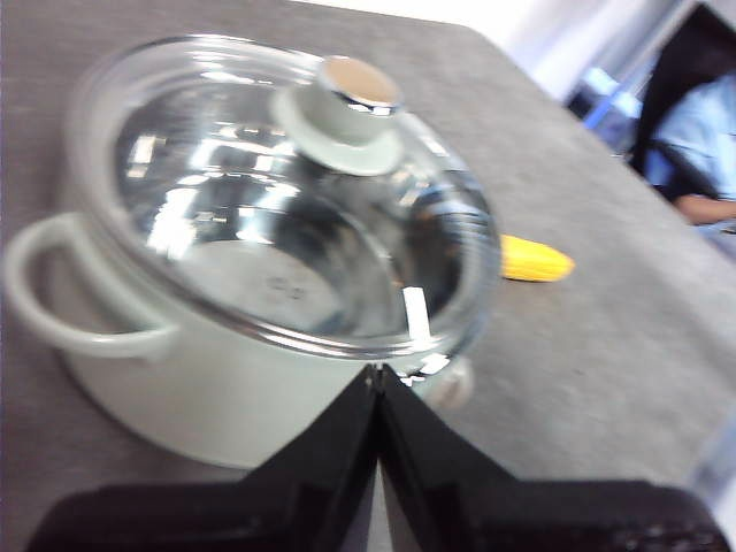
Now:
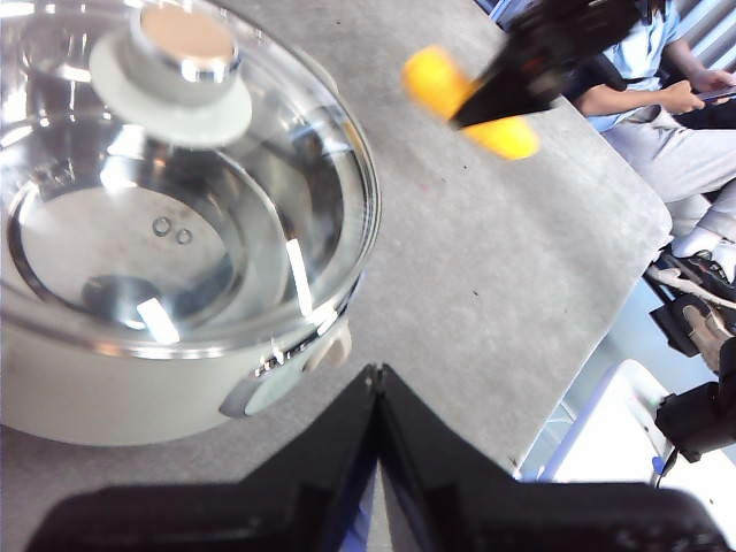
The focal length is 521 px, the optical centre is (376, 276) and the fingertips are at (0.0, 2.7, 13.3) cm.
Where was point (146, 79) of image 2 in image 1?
[320, 116]
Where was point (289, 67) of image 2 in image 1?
[420, 136]
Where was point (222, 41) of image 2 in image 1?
[385, 91]
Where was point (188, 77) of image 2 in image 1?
[356, 113]
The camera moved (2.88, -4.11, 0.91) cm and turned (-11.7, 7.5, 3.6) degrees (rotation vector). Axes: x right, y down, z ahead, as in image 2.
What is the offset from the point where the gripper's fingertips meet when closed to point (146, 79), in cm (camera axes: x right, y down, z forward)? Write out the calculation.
Match in image 1: (320, 116)
Lens distortion: small
Corrected for the turn = (320, 116) rotated by (11.7, -7.5, -3.6) degrees = (226, -9)
Disparity in y = -9 − 79 = -88 px
Pixels from centre = -9 − 276 = -285 px
Depth = (focal length × move down − pixels from centre × move ahead) ÷ disparity = (521 × (-4.11) − (-285) × 0.91) ÷ (-88) = (-2141.31 − (-259.35)) ÷ (-88) = -1881.96 ÷ (-88) = 21.4 cm
Right of the camera = (x − centre x) × depth ÷ focal length = (146 − 376) × 21.4 ÷ 521 = -9.4 cm
Down from the camera = (y − centre y) × depth ÷ focal length = (79 − 276) × 21.4 ÷ 521 = -8.1 cm
Offset = (right, down, depth) − fingertips = (-9.4, -8.1, 21.4) − (0.0, 2.7, 13.3) = (-9.4, -10.8, 8.1) cm
Between the fingers? no
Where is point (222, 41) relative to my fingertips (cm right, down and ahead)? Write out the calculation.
Match in image 1: (385, 91)
Lens distortion: small
Corrected for the turn = (385, 91) rotated by (11.7, -7.5, -3.6) degrees = (297, -40)
Disparity in y = -40 − 41 = -81 px
Pixels from centre = -40 − 276 = -316 px
Depth = (focal length × move down − pixels from centre × move ahead) ÷ disparity = (521 × (-4.11) − (-316) × 0.91) ÷ (-81) = (-2141.31 − (-287.56)) ÷ (-81) = -1853.75 ÷ (-81) = 22.9 cm
Right of the camera = (x − centre x) × depth ÷ focal length = (222 − 376) × 22.9 ÷ 521 = -6.8 cm
Down from the camera = (y − centre y) × depth ÷ focal length = (41 − 276) × 22.9 ÷ 521 = -10.3 cm
Offset = (right, down, depth) − fingertips = (-6.8, -10.3, 22.9) − (0.0, 2.7, 13.3) = (-6.8, -13.0, 9.6) cm
Between the fingers? no
